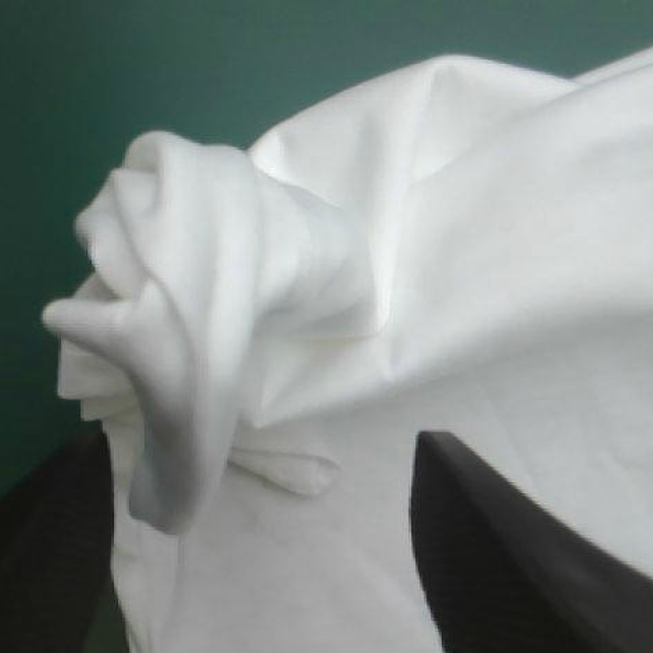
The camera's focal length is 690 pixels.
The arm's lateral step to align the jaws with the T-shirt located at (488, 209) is 6.6 cm to the right.
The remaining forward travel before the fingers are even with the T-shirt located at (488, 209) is 9.7 cm.
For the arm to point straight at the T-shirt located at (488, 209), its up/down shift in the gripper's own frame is 2.5 cm up.
